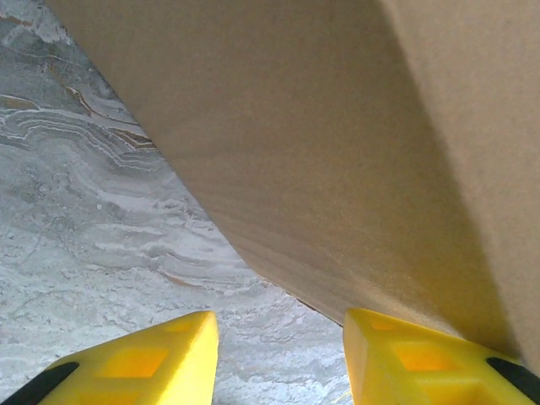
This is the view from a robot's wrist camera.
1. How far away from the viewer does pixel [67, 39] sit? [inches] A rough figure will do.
6 in
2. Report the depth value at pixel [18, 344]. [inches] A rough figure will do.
6 in
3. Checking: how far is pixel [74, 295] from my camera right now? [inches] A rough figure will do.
6 in
